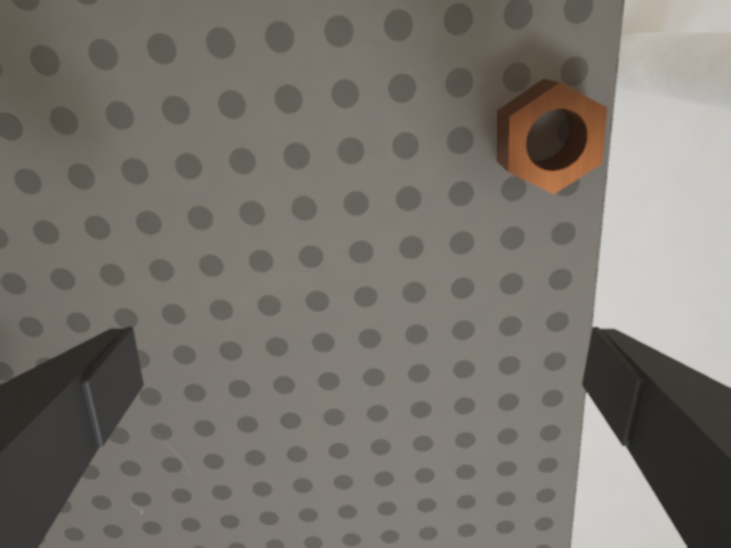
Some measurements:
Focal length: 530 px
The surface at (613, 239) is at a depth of 103.5 centimetres.
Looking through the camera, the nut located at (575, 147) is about 14.9 centimetres away.
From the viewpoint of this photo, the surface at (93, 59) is 14.5 centimetres away.
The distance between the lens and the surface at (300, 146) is 15.5 centimetres.
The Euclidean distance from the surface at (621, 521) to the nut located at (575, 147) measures 149.5 centimetres.
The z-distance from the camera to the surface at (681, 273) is 106.8 centimetres.
